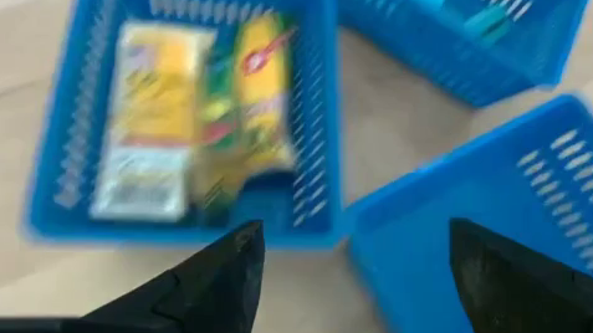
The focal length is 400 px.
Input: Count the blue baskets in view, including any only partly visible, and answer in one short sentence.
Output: There are three blue baskets.
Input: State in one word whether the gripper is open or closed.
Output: Open
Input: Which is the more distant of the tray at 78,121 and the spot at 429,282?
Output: the spot at 429,282
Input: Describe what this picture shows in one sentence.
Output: A blurry view past two black gripper fingers shows blue plastic baskets on a beige surface, with colourful, mostly yellow-orange packets in the left one and teal items in the one at the top right.
